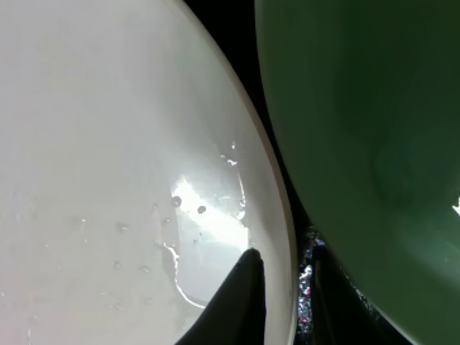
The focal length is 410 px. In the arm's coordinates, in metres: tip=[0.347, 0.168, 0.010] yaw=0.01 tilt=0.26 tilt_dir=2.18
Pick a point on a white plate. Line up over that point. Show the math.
White plate: pixel (68, 116)
Where the gripper would land: (281, 270)
Gap right in the image ~ -0.058 m
Gap up in the image ~ 0.035 m
Image right, in the arm's axes = (cos(yaw), sin(yaw)) = (cos(0.01), sin(0.01)) = (1.000, 0.010)
Image up, in the arm's axes = (-sin(yaw), cos(yaw)) = (-0.010, 1.000)
Move = gap right * image right + gap up * image up = -0.058 * (1.000, 0.010) + 0.035 * (-0.010, 1.000) = (-0.058, 0.034) m
New position = tip + move = (0.347, 0.168) + (-0.058, 0.034) = (0.289, 0.202) m
Length of the move = sqrt((-0.058)**2 + 0.034**2) = 0.067 m
Lined up already (within 0.02 m)? 0.067 >= 0.02, so no
